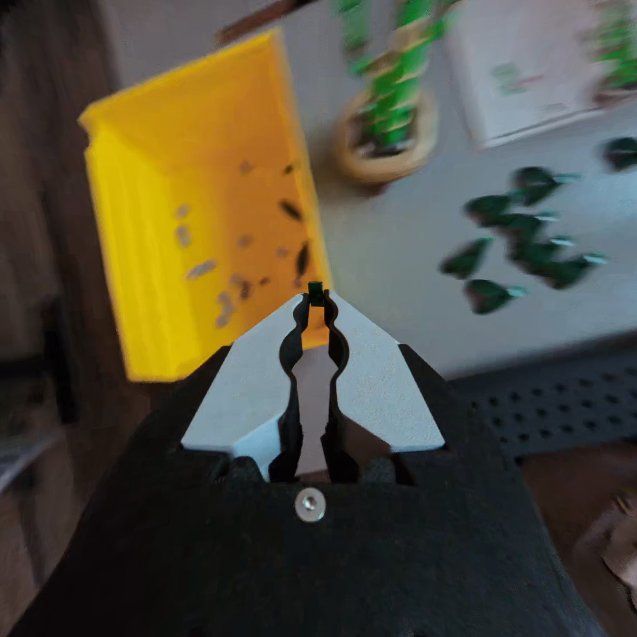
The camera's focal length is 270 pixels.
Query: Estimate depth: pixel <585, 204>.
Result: 11.6 inches.
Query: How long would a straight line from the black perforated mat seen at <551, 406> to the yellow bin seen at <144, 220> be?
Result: 19.9 inches.
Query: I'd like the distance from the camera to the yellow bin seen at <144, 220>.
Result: 12.8 inches.
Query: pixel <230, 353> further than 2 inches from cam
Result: Yes.
